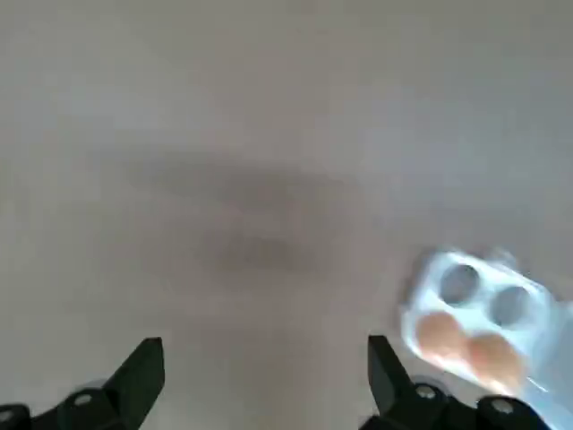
Prompt: How far from the surface at (28, 112) is the carton seen at (479, 322) in meters? A rough figure will do.
Response: Roughly 0.52 meters.

Prompt: From this vantage point, how far off is the surface at (338, 280) in meters? A rough figure will do.
Response: Roughly 0.36 meters.

Prompt: How far does the camera sit from the carton seen at (479, 322) in meters? A rough figure will do.
Response: Roughly 0.31 meters.

Prompt: Do you think the surface at (28, 112) or the surface at (349, 128) is closer to the camera?
Response: The surface at (349, 128).

Prompt: Quick one: the surface at (460, 84) nearer the lens than the surface at (194, 273)? (yes/no)
Response: Yes.

Prompt: Could you tell me how far apart the surface at (338, 280) and the surface at (540, 372) really are in meters? A rough figure will do.
Response: Roughly 0.20 meters.

Prompt: What's the z-distance of the surface at (136, 299) from the camera in meters? A rough figure will do.
Response: Roughly 0.40 meters.

